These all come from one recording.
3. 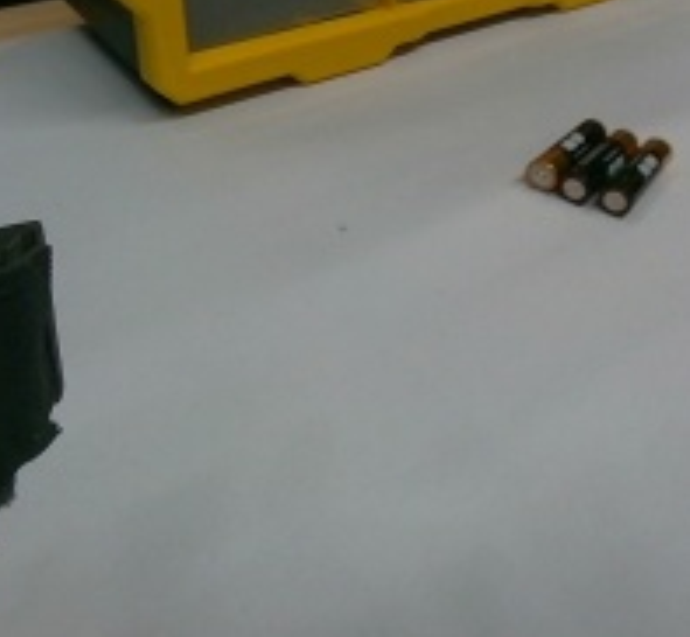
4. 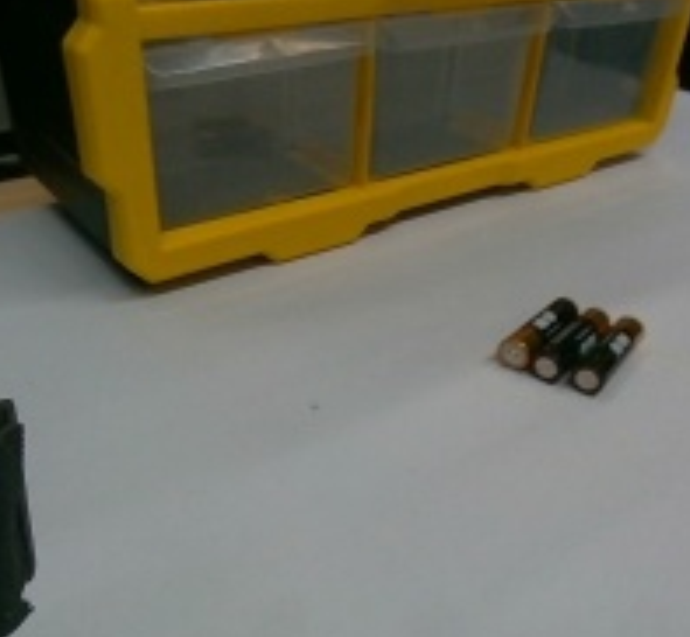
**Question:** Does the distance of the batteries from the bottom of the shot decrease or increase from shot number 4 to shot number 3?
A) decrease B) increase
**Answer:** B)

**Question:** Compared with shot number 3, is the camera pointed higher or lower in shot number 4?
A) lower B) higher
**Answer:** B)

